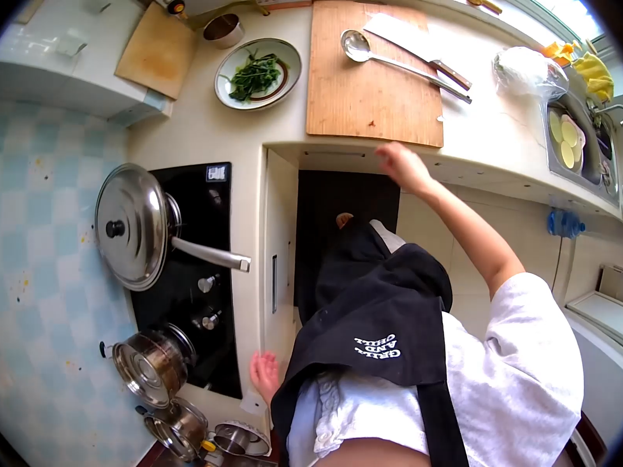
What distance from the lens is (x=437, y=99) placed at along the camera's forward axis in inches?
19.02

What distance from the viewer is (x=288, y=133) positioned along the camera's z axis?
55.6cm

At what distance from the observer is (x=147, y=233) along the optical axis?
47.5 cm

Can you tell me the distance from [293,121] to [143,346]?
742 mm

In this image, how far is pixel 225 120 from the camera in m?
0.573

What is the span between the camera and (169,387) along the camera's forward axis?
487mm

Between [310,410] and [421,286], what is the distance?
0.305 metres

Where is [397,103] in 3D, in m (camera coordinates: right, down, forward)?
(0.214, -0.323, 0.502)

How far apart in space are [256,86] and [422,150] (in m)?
0.450

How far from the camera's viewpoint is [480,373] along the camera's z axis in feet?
0.389

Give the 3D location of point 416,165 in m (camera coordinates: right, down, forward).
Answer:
(0.193, -0.126, 0.397)

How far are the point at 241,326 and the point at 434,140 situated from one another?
0.722 m

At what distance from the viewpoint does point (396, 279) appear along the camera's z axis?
421 millimetres

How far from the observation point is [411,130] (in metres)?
0.507

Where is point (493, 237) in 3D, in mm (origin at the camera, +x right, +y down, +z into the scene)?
(289, 2, 298)

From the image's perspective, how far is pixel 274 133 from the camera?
22.04 inches
